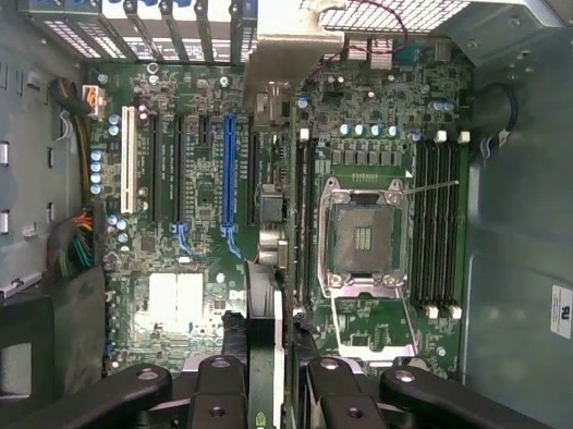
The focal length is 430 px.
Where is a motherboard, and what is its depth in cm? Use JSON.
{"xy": [202, 182], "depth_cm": 35.9}
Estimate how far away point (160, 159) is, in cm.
35.6
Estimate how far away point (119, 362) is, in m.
0.36
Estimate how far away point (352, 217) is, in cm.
36.4
